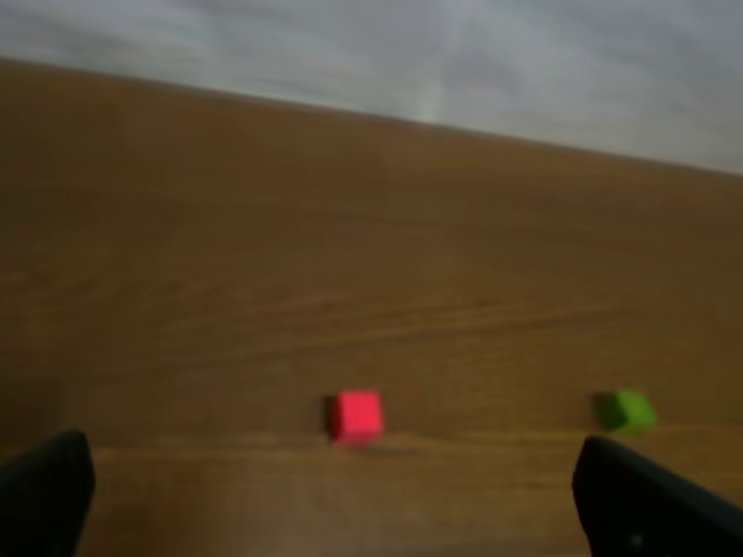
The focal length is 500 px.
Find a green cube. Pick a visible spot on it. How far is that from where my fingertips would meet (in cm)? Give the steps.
Where the fingertips would meet: pixel (327, 465), depth ≈ 9.6 cm
Green cube: pixel (627, 409), depth ≈ 38.9 cm
Forward = object depth − fingertip depth = 38.9 − 9.6 = 29.3 cm
Right of the fingertips ≈ 23.5 cm
Down from the fingertips ≈ 6.5 cm
Straight-line distance = √(forward² + right² + down²) = √(29.3² + 23.5² + 6.5²) = 38.1 cm
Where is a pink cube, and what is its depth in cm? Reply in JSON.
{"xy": [358, 416], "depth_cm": 32.5}
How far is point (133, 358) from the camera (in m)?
0.34
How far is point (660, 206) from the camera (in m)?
0.64
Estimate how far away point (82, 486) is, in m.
0.10
